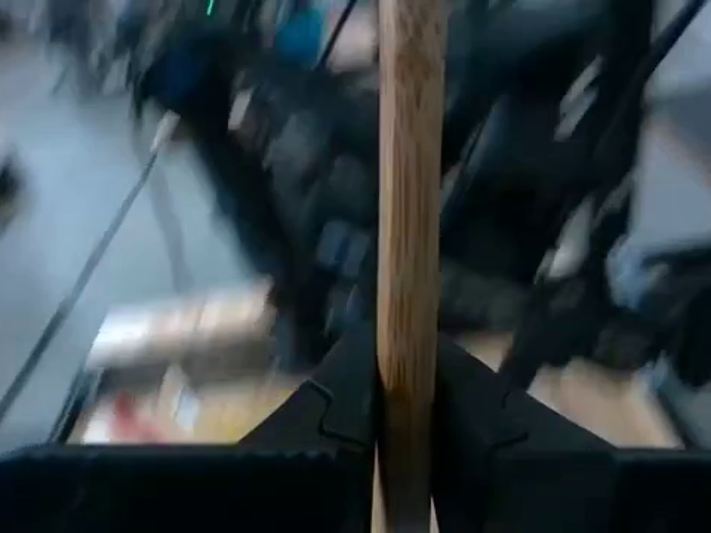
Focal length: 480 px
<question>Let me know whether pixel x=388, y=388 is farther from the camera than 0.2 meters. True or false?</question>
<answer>false</answer>
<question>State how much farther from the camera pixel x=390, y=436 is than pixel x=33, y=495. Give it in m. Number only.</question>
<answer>0.044</answer>
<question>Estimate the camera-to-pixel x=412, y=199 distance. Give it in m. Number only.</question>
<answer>0.076</answer>
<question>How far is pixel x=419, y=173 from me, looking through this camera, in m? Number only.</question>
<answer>0.075</answer>
